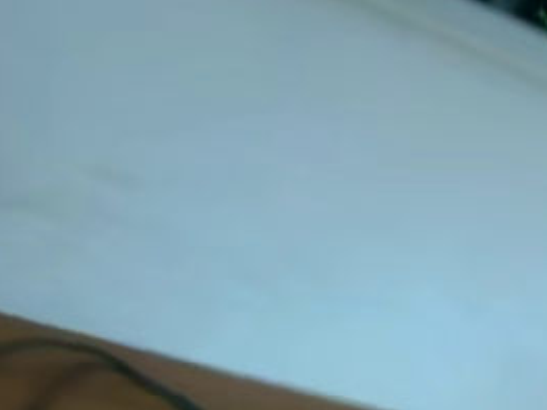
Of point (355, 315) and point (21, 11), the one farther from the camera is point (355, 315).
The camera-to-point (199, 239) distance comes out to 58 cm.
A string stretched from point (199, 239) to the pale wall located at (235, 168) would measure 7 cm.
